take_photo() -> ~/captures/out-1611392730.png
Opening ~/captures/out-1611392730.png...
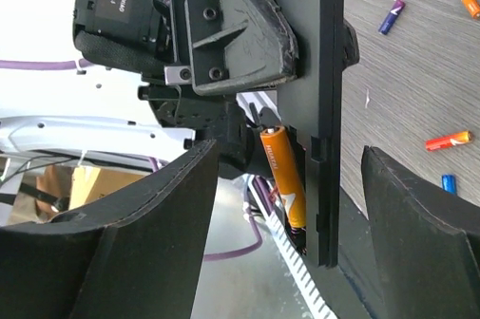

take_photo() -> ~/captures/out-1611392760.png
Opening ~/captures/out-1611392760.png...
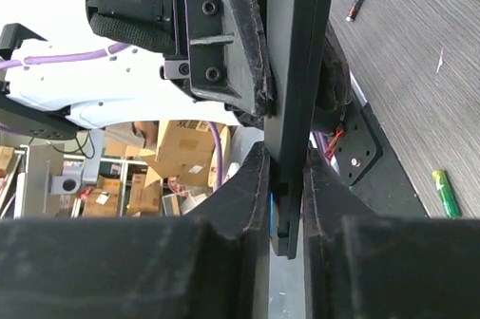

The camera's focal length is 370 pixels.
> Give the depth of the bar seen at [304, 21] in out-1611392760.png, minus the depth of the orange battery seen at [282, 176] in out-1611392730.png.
-5.8 centimetres
